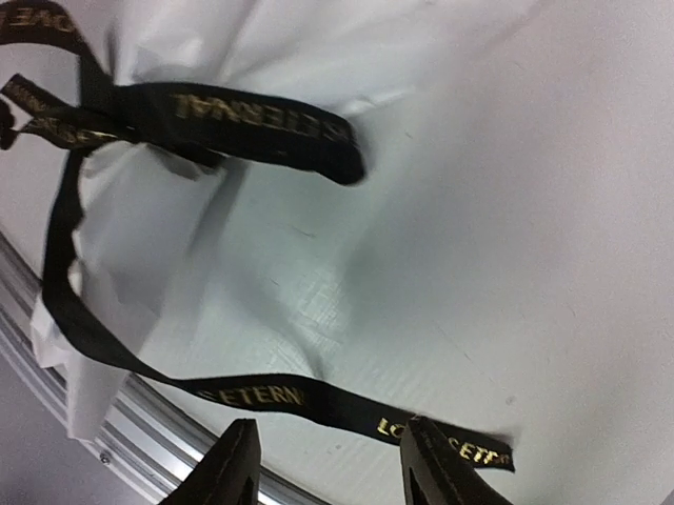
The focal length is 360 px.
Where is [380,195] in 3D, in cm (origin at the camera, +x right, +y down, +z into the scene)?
(2.6, -3.0, 18.2)

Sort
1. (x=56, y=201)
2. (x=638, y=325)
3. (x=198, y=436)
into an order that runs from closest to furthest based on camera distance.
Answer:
(x=56, y=201) → (x=638, y=325) → (x=198, y=436)

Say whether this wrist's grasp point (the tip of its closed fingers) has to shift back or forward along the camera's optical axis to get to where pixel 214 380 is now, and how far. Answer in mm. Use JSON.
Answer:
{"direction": "forward", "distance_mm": 63}

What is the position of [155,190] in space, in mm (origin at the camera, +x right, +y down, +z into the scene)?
(-75, -27, 143)

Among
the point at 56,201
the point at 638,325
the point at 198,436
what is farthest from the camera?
the point at 198,436

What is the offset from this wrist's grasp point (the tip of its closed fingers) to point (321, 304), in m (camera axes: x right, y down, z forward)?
(-0.006, -0.024, 0.099)

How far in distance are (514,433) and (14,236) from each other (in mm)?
411

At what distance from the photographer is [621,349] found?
16.7cm

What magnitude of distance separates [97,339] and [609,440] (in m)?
0.302

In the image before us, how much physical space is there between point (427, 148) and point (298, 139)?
0.070 metres

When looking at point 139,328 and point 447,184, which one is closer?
point 139,328

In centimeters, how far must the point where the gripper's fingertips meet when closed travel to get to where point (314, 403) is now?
11.0

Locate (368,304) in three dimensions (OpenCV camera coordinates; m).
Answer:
(0.020, 0.027, 0.189)

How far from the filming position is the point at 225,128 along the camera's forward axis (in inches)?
5.13

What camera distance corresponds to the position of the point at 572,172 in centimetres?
16.4

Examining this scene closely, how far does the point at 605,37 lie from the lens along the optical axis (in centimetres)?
14.9

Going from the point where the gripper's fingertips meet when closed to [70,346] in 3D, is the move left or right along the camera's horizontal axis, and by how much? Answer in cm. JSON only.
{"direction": "left", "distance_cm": 11.2}

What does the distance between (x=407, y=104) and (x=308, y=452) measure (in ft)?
0.698

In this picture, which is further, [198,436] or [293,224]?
[198,436]

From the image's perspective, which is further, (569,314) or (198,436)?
(198,436)

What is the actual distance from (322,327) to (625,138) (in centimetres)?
21.0

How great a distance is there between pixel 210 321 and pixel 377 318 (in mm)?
98

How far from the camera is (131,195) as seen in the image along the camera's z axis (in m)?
0.138

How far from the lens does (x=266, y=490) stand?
0.206 meters

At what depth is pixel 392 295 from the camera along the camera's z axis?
18.7 centimetres

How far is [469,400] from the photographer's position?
186 mm

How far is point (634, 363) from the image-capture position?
0.166 metres
